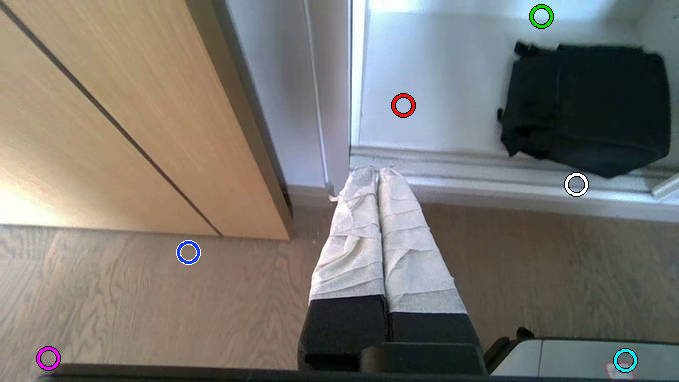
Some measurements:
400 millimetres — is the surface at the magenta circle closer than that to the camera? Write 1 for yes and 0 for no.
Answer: 0
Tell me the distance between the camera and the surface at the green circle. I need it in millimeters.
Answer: 940
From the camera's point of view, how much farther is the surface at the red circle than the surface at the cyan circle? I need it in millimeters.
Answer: 409
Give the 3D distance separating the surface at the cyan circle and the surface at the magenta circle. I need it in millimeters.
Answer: 971
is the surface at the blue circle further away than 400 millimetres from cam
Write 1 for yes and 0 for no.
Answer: 1
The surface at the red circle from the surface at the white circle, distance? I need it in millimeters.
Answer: 418
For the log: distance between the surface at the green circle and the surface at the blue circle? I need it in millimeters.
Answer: 1104
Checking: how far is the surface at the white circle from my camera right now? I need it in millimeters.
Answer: 732
